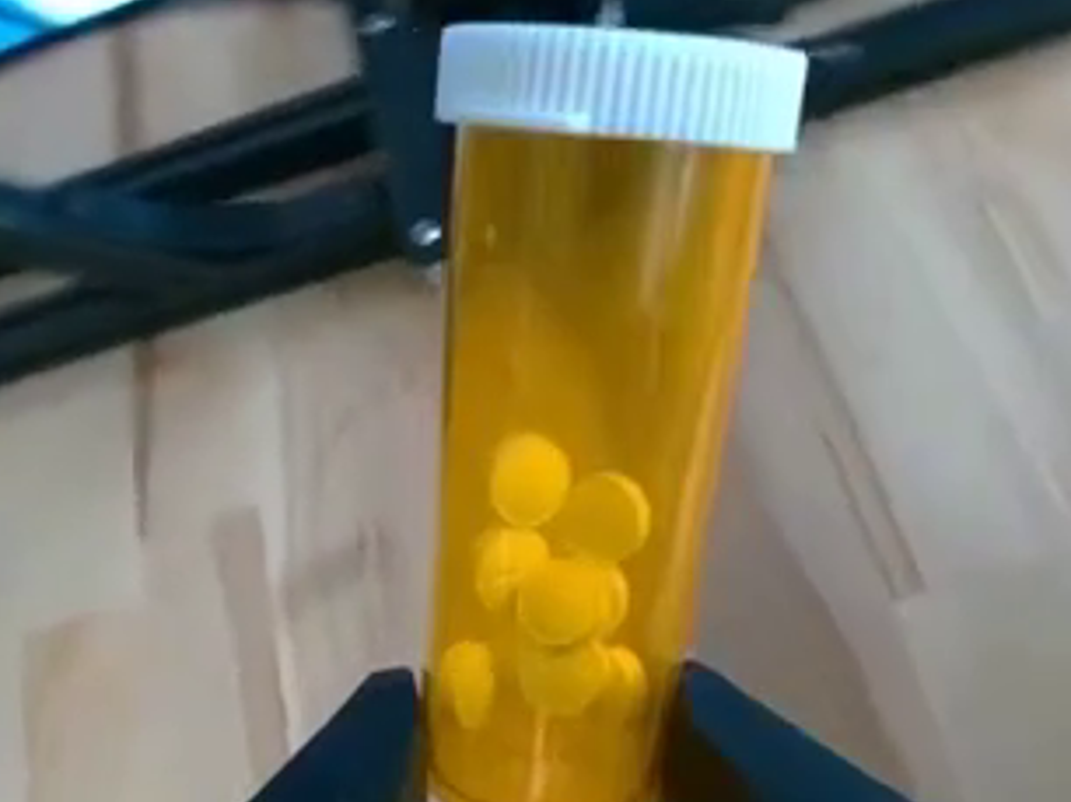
[request] Please tell me the depth of the yellow medicine bottle @ (x=628, y=127) as seen from the camera.
(a) 80 millimeters
(b) 337 millimeters
(c) 693 millimeters
(d) 164 millimeters
[reply] a
[request] How long is the white cap @ (x=558, y=78), measured along its longest visible side?
(a) 16 millimeters
(b) 74 millimeters
(c) 44 millimeters
(d) 27 millimeters
[reply] d
